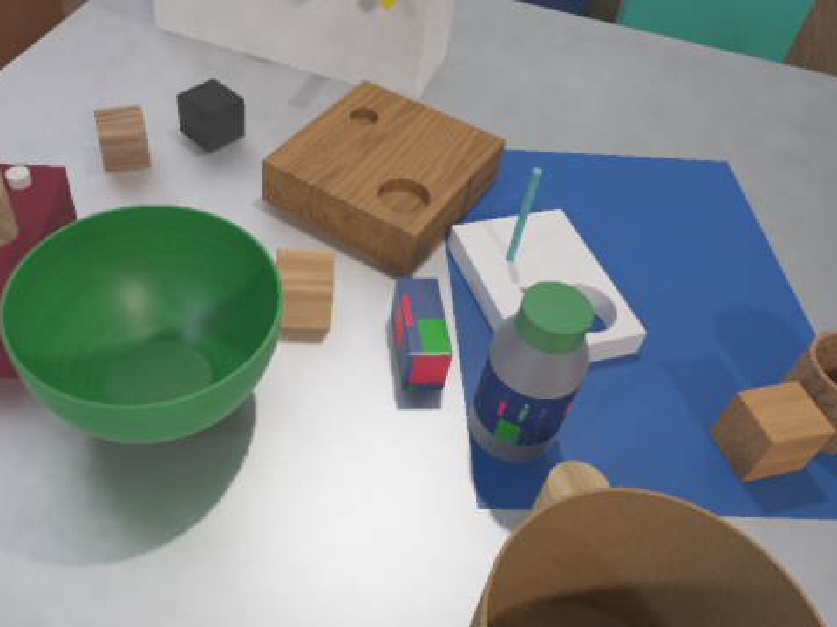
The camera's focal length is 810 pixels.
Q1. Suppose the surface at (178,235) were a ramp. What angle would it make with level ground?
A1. 81 deg

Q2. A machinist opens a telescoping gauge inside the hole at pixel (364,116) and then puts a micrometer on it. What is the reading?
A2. 0.7 in

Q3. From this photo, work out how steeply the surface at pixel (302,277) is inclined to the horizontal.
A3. 0 deg

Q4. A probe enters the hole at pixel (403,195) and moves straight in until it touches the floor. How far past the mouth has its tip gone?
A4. 0.3 in

